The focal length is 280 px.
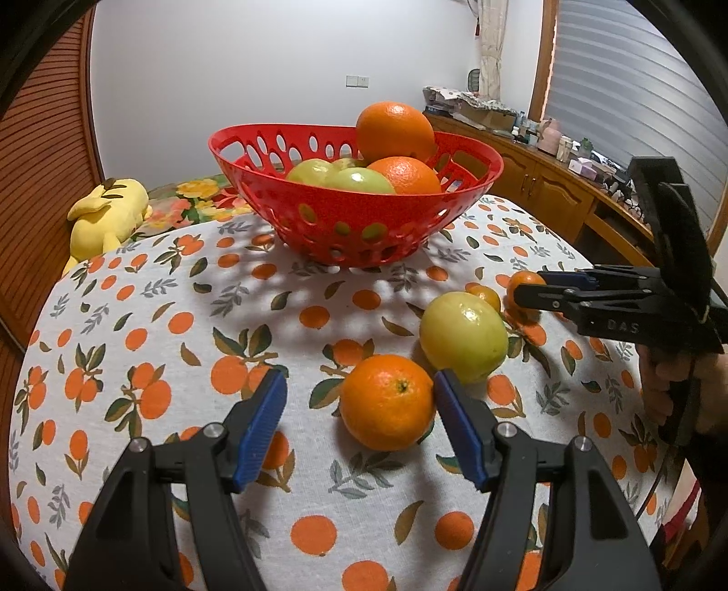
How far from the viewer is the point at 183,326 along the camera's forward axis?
0.558 feet

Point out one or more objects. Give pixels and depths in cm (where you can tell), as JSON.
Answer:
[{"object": "small yellow-orange citrus", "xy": [485, 296]}, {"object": "red perforated basket", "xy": [319, 218], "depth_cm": 15.4}, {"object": "cluttered wooden cabinet", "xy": [546, 177], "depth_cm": 112.5}, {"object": "yellow plush toy", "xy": [107, 214]}, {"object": "small orange", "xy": [526, 278], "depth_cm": 19.8}, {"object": "green apple", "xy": [462, 337], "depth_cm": 13.5}]

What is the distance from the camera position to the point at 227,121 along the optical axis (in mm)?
1441

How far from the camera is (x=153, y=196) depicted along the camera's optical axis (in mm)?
873

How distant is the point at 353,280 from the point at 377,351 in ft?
0.228

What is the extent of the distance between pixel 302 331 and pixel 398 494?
11.6cm

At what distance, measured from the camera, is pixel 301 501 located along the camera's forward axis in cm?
10.6

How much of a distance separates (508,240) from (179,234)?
383mm

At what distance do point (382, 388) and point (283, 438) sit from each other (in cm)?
6.5

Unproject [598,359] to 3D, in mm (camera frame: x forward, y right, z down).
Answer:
(179, 211, 51)

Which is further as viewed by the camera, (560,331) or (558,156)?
(558,156)

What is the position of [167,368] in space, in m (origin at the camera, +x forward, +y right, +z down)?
(0.145, -0.126, 0.043)

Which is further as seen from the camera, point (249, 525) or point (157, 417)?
point (157, 417)

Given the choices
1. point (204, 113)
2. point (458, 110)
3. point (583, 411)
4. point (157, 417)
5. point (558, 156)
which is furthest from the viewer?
point (458, 110)

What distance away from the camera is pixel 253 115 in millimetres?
1492

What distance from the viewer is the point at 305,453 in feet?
0.406

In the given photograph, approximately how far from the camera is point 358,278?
224mm

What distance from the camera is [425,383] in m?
0.114
